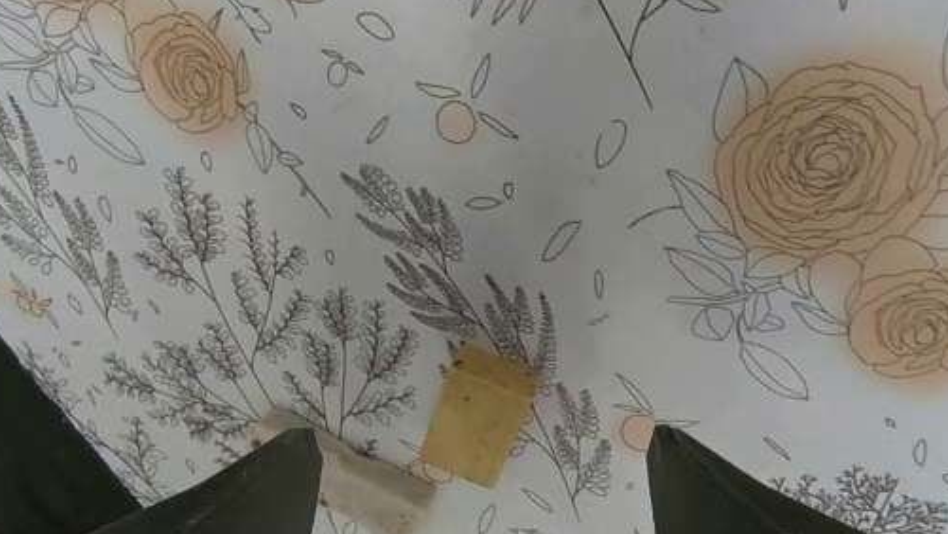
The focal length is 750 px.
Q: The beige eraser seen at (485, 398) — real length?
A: 3.4 centimetres
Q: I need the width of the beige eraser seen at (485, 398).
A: 2.1 centimetres
